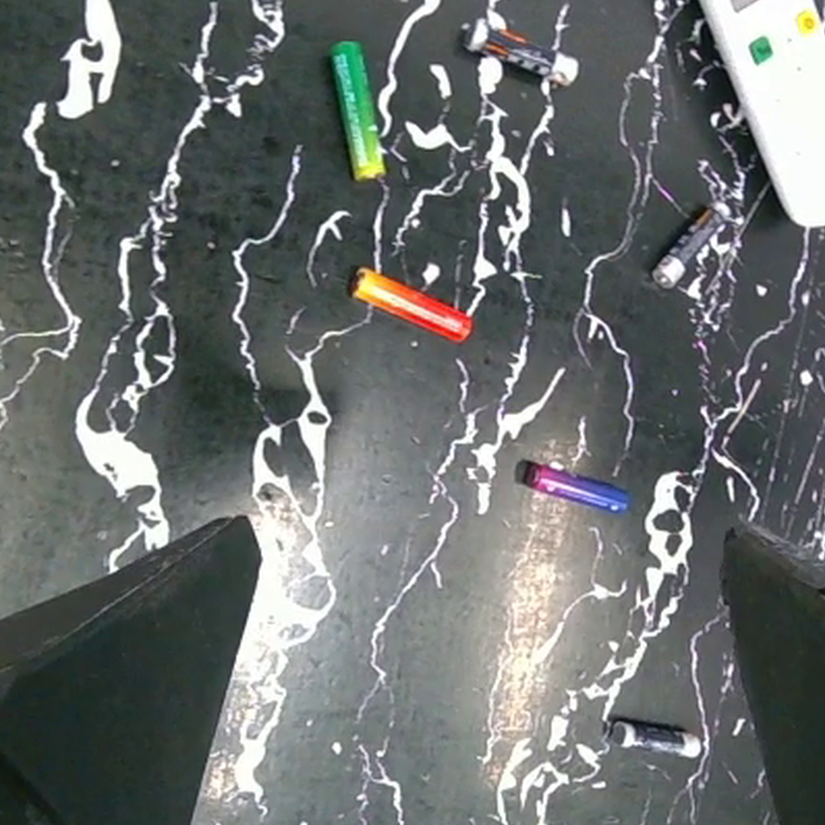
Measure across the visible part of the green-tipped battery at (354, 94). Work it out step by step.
Physical span ≈ 4.4 cm
Edge pixels: (344, 41), (370, 178)
Apparent span = √((370 - 344)² + (178 - 41)²) = 139 px
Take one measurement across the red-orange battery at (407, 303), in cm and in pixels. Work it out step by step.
Physical span ≈ 4.5 cm
Edge pixels: (354, 280), (469, 331)
Apparent span = √((469 - 354)² + (331 - 280)²) = 126 px
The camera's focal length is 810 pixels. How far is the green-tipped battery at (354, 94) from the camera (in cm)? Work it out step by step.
Depth = focal length × physical span / apparent span = 810 × 4.4 / 139 = 25.6 cm
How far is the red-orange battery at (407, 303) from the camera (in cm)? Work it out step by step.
Depth = focal length × physical span / apparent span = 810 × 4.5 / 126 = 28.9 cm
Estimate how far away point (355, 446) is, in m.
0.286
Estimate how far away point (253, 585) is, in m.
0.148
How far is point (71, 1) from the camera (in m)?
0.236
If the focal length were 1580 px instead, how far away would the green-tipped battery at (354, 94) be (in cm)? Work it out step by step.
Depth = focal length × physical span / apparent span = 1580 × 4.4 / 139 = 50.0 cm
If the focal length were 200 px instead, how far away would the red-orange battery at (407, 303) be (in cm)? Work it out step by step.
Depth = focal length × physical span / apparent span = 200 × 4.5 / 126 = 7.1 cm
